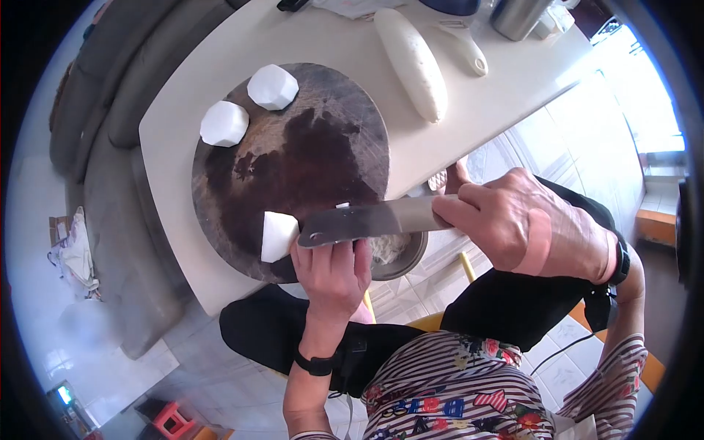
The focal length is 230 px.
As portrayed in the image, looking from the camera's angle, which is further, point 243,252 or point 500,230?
point 243,252

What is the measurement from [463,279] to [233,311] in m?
0.751

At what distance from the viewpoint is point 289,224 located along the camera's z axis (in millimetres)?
254

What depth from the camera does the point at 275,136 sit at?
269 millimetres

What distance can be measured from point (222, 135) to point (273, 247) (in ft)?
0.543

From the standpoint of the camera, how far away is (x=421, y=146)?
0.271m

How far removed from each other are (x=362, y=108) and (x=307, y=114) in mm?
70

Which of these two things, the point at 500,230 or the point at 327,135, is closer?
the point at 500,230

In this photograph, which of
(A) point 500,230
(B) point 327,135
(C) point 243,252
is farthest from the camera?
(C) point 243,252

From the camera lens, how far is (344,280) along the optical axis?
0.223 metres

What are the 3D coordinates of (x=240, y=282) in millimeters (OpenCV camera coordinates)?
(-193, 88, 355)

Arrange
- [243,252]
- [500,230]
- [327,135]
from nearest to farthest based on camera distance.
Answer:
1. [500,230]
2. [327,135]
3. [243,252]

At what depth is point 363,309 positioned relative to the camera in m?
0.648

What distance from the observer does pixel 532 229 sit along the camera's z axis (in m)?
0.116

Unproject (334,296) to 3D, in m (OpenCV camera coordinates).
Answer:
(-0.017, 0.067, 0.229)

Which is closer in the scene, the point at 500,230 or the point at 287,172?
the point at 500,230

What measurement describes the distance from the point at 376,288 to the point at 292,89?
2.309 ft

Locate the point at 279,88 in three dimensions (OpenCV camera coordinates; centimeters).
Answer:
(-8.6, -17.5, 22.3)

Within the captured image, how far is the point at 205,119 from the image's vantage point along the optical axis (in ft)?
0.785

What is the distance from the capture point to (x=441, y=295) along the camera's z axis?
0.768m

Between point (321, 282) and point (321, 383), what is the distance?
0.197m

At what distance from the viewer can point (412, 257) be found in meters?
0.714

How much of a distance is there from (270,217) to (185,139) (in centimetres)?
33.2
